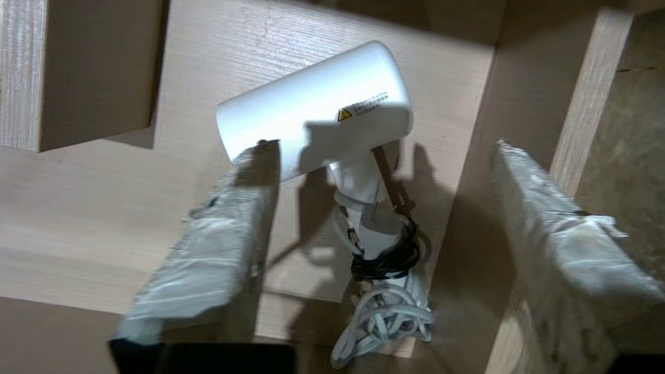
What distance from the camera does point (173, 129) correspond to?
11.27 inches

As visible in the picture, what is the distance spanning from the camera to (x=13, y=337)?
0.929 feet

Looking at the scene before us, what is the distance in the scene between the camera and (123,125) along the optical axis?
0.256 m

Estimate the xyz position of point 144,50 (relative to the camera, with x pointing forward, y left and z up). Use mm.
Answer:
(264, 124, 90)

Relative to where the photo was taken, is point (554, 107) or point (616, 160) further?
point (616, 160)

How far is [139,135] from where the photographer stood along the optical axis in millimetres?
288

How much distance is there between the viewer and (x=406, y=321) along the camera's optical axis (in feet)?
0.993

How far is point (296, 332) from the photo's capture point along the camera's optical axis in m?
0.327

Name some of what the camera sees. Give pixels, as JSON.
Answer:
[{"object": "black tie", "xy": [390, 260]}]

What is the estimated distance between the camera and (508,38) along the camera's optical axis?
25.2 centimetres

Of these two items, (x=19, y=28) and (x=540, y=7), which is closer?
(x=19, y=28)

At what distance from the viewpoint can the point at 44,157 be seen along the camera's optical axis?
0.285 meters

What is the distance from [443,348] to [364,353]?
8.1 centimetres

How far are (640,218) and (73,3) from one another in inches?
14.09

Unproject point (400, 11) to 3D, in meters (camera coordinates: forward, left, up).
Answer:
(0.269, -0.047, 0.123)

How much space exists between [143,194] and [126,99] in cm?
7.4

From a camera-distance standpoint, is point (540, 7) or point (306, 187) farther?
point (306, 187)

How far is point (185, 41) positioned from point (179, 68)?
19 mm
